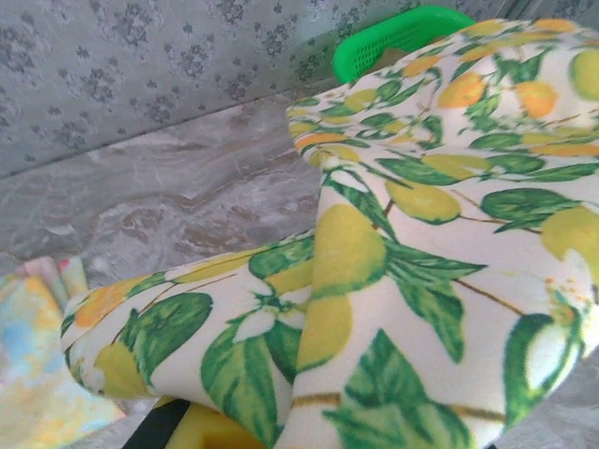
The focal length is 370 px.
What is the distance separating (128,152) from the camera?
0.508 meters

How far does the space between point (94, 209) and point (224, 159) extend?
0.588 ft

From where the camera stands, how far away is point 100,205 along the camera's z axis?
1.542 feet

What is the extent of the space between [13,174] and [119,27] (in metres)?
0.249

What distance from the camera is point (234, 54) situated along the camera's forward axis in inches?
19.06

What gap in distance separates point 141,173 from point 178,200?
0.217 feet

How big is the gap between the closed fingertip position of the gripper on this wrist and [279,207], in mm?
415

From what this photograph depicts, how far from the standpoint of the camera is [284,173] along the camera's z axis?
525 millimetres

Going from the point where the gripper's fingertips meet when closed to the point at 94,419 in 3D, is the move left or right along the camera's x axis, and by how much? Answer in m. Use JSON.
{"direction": "left", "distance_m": 0.205}

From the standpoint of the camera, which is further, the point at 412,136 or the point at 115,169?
the point at 115,169

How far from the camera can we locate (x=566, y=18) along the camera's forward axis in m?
0.636

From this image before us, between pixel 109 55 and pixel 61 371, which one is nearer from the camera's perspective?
pixel 61 371

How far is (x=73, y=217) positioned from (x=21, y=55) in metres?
0.186

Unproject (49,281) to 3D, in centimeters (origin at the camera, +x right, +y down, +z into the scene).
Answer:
(-28.5, 6.3, 40.6)

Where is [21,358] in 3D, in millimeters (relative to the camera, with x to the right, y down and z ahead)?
(-277, 131, 356)

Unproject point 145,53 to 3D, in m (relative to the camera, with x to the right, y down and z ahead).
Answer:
(-0.184, -0.199, 0.423)

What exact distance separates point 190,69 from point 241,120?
4.19 inches

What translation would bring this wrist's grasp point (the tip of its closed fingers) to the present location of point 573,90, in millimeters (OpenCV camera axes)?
(119, -95, 69)

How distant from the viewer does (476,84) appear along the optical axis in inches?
7.03

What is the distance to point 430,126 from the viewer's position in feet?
0.566

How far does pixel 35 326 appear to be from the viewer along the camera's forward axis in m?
0.361

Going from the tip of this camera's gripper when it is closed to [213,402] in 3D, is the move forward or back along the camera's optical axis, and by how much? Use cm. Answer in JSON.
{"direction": "back", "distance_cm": 3.0}

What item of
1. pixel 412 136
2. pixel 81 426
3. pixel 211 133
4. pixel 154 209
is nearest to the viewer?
pixel 412 136

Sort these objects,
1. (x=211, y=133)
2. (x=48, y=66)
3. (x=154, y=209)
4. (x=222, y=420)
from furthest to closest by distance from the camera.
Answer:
(x=211, y=133) > (x=154, y=209) > (x=48, y=66) > (x=222, y=420)

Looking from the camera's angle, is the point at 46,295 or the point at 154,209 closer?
the point at 46,295

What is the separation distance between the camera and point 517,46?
0.586ft

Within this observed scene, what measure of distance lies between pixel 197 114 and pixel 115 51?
153mm
